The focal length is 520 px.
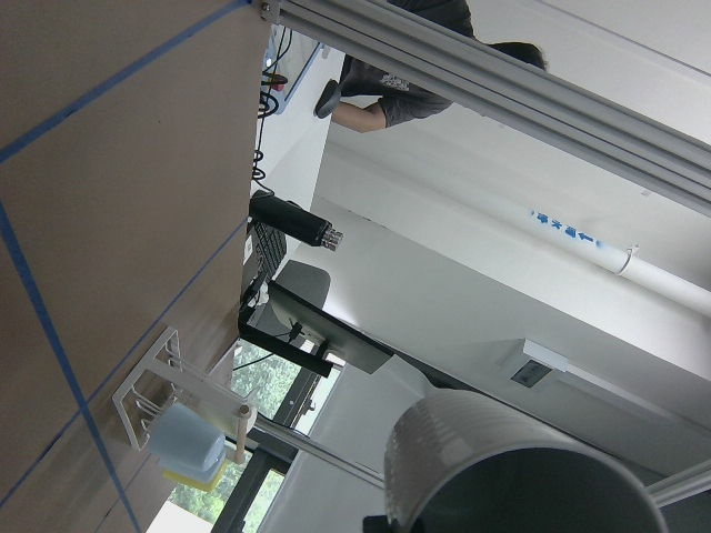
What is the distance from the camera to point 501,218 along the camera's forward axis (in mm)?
2657

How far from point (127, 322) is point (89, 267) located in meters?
0.152

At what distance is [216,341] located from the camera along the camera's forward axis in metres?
1.073

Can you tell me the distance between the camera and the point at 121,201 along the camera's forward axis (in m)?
0.515

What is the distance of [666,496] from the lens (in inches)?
37.39

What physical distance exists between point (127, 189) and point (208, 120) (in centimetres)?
14.4

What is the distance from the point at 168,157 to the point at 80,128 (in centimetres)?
14.8

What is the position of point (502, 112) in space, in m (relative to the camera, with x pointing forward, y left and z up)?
(0.572, -0.163, 0.174)

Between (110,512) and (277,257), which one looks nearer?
(110,512)

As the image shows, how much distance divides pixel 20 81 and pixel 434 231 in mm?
2329

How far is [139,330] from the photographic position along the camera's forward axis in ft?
2.273

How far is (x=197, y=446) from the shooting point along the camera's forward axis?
69.8 cm

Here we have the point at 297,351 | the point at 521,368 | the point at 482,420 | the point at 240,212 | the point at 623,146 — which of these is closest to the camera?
the point at 482,420

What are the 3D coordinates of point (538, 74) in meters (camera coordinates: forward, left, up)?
(0.540, -0.191, 0.204)

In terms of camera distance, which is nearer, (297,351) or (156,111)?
(156,111)

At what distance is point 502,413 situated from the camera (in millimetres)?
229

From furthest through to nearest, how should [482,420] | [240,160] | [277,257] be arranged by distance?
[277,257]
[240,160]
[482,420]

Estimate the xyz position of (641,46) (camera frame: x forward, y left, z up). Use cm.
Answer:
(220.0, -122.2, 95.7)

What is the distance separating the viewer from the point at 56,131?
38.8cm

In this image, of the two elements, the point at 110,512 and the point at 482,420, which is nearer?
the point at 482,420

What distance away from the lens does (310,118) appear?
1347 mm

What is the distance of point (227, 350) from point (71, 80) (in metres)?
0.875

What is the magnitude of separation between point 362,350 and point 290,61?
0.635 metres
